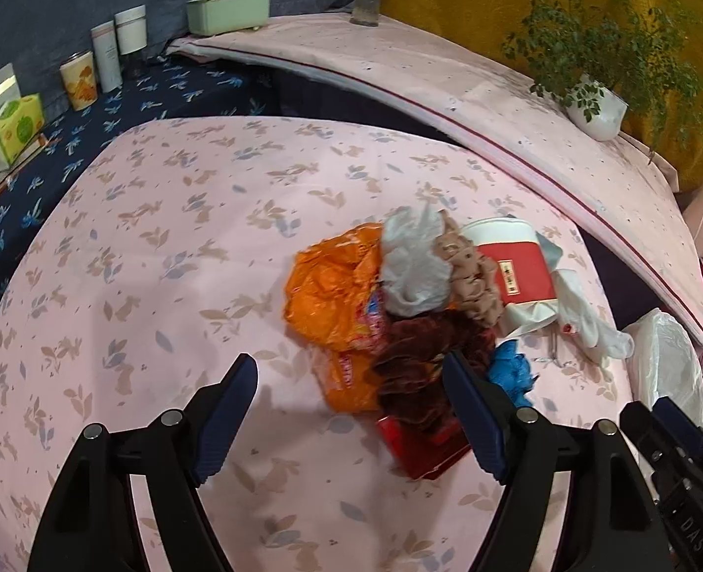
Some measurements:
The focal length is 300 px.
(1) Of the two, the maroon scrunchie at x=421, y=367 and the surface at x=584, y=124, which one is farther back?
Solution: The surface at x=584, y=124.
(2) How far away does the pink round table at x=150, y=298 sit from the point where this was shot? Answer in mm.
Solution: Approximately 193 mm.
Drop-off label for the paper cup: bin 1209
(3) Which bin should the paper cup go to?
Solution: bin 1209
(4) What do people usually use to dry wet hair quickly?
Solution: a hair dryer
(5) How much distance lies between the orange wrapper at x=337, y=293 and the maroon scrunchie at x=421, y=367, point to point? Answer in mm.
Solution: Approximately 64 mm.
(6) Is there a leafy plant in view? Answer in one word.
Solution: Yes
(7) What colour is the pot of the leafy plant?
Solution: The pot is white.
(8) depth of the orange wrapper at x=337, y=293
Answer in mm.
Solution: Approximately 177 mm.
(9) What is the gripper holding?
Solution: nothing
